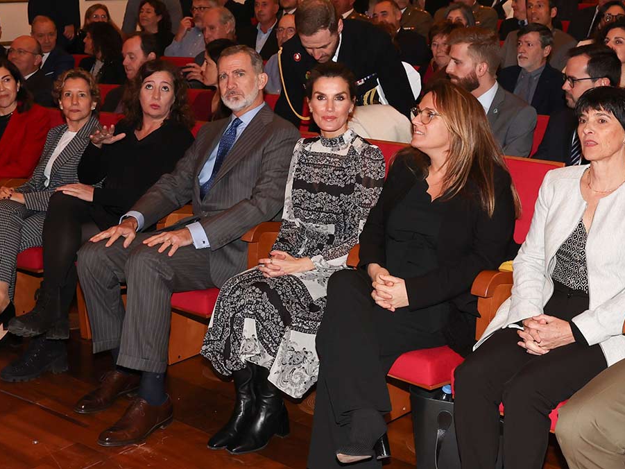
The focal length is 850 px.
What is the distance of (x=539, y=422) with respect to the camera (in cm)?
219

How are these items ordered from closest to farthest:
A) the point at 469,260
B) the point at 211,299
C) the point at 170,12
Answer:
the point at 469,260 < the point at 211,299 < the point at 170,12

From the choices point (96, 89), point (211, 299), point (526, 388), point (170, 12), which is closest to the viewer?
point (526, 388)

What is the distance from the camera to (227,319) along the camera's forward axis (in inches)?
109

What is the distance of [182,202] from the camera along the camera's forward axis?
347cm

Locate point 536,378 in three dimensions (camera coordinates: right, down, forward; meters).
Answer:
(0.58, 0.37, 2.20)

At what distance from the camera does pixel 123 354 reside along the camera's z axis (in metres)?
2.94

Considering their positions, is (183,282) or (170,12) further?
(170,12)

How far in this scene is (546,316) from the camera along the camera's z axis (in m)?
2.31

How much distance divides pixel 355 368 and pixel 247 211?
880mm

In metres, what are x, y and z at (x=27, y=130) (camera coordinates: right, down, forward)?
(-1.37, -0.50, 4.05)

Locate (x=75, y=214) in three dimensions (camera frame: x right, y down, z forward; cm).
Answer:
(-98, -8, 349)

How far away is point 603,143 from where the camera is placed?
7.76 feet

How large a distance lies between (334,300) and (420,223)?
38 cm

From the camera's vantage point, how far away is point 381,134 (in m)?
3.38

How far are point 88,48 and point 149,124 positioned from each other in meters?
3.78

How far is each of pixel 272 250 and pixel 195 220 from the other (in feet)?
1.32

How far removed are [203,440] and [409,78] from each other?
74.6 inches

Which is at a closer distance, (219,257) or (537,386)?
(537,386)

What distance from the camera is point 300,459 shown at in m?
2.76

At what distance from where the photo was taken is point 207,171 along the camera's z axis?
3.34m

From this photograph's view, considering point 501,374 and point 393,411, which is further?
point 393,411

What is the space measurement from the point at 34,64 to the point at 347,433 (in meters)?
4.34
